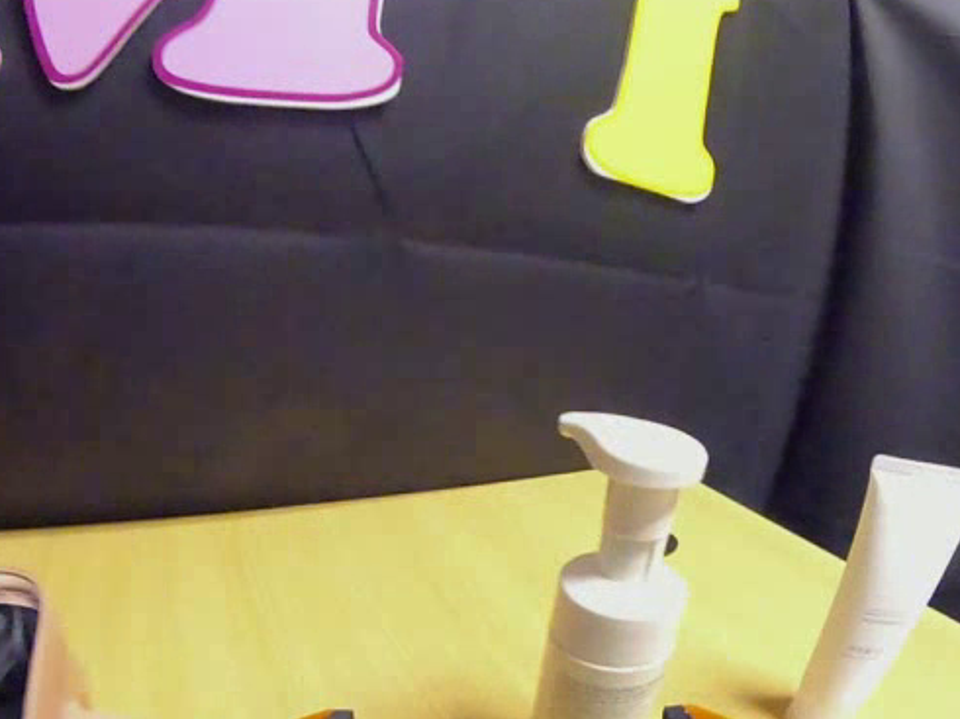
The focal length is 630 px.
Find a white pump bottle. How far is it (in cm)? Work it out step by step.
Position in the image: (616, 614)
Endpoints: (553, 607), (678, 620)
Size in the image = √((678 − 553)² + (620 − 607)²) = 126 px
True size ≈ 4.3 cm
Depth = focal length × true size / size in the image = 630 × 4.3 / 126 = 21.5 cm
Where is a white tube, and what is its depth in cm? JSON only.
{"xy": [921, 496], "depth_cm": 22.6}
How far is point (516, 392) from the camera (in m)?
0.505
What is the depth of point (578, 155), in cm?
44.2
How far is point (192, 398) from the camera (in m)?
0.370
